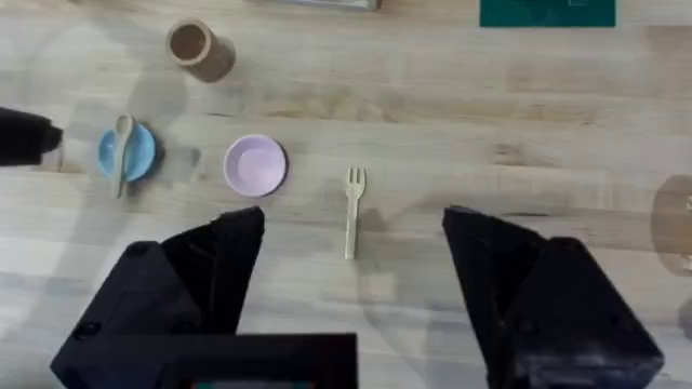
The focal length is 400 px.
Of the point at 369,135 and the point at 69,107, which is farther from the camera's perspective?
the point at 69,107

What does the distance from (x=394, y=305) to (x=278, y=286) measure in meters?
0.143

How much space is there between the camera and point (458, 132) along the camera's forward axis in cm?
48.6

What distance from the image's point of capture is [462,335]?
0.464 m

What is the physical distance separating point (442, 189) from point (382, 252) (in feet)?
0.348

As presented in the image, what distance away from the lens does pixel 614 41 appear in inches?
18.87

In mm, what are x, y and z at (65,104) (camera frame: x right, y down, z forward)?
(-387, -115, 536)

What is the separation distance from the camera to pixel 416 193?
0.483m

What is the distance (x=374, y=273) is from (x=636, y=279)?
30.0cm

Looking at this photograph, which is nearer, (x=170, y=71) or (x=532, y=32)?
(x=532, y=32)

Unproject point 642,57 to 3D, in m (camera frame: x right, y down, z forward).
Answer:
(0.352, -0.158, 0.475)

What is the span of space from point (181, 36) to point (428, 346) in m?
0.475

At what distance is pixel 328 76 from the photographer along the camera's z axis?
1.663 feet

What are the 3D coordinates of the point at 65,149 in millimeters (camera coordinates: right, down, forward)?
(-383, -53, 530)

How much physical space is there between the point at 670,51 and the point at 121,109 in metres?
0.694

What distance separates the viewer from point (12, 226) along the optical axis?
1.728 ft

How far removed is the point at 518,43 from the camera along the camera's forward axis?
1.605 feet

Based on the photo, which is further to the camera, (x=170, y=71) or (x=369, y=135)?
(x=170, y=71)

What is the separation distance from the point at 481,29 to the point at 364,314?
1.254 ft

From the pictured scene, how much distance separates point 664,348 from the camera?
443 mm

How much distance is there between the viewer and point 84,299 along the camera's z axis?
0.509 metres
